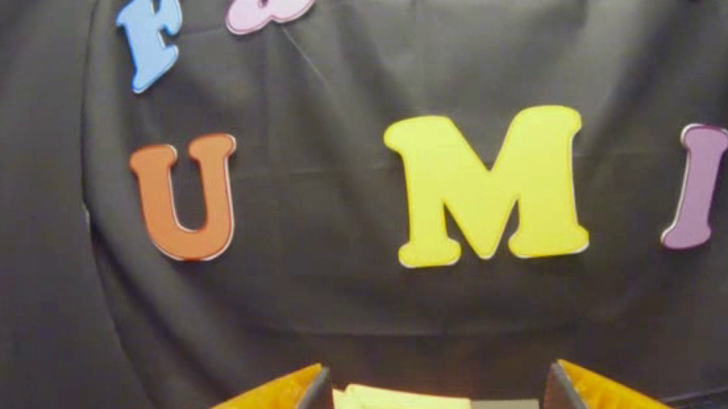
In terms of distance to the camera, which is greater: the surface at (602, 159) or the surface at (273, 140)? surface at (273, 140)
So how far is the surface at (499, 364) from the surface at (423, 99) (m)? 0.64
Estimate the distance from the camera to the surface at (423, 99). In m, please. 0.76
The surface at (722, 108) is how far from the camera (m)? 0.60
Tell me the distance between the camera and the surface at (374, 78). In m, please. 0.78
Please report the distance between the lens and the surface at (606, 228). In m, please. 0.71
